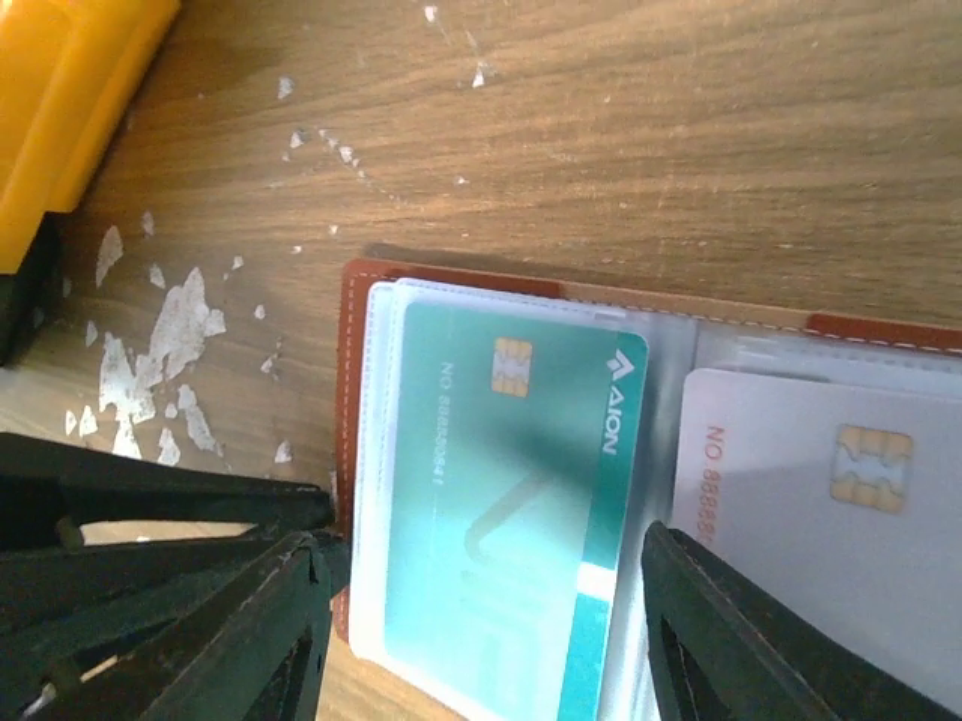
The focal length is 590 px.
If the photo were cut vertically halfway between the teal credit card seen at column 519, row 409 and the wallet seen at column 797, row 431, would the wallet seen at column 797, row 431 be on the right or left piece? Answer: Right
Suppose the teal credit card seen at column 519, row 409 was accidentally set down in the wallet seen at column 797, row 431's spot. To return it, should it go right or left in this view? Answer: Left
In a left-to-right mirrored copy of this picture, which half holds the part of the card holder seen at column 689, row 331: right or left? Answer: Left
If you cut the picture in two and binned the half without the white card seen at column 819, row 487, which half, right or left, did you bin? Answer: Left
